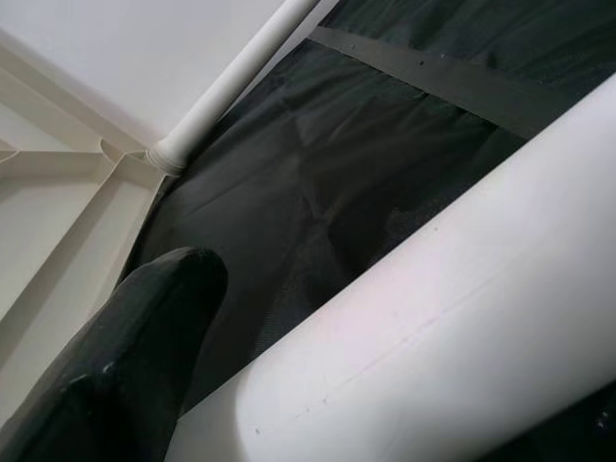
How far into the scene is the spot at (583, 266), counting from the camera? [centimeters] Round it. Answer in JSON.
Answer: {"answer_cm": 6}
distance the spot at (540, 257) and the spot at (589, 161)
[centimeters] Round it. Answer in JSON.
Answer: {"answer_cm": 2}
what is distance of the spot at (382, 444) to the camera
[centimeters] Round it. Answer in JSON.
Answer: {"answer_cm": 6}
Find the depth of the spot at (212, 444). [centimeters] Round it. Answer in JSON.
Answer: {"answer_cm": 7}
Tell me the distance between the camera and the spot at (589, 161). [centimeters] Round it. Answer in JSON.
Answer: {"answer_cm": 7}
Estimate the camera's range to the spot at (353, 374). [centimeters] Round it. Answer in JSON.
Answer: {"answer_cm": 7}
